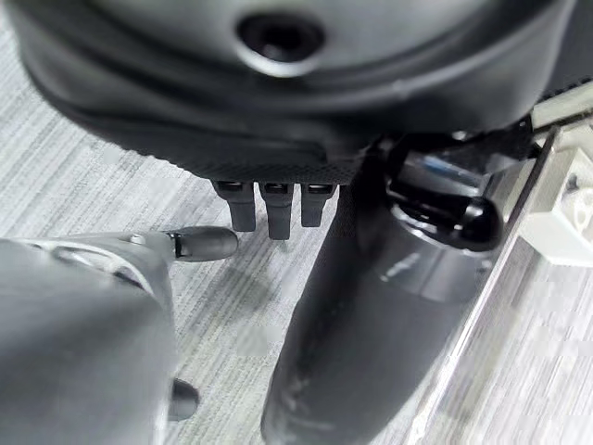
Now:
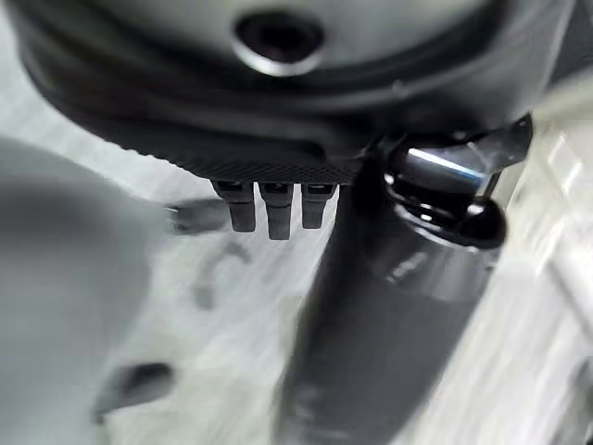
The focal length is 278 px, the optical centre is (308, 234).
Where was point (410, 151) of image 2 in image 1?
moved
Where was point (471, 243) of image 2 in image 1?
on the gripper
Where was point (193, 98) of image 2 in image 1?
on the gripper
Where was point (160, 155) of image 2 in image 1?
on the gripper
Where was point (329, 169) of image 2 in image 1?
on the gripper
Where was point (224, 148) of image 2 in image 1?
on the gripper
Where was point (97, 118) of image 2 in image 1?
on the gripper
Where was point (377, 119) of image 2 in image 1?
on the gripper
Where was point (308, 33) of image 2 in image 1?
on the gripper
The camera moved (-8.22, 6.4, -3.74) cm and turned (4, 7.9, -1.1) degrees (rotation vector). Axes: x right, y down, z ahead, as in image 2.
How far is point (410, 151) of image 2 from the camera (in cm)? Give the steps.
In image 1: it moved, so can't triangulate
Estimated depth ≈ 5.4 cm
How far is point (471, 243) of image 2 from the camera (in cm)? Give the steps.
In image 1: it moves with the camera, so can't triangulate
Estimated depth ≈ 5.7 cm
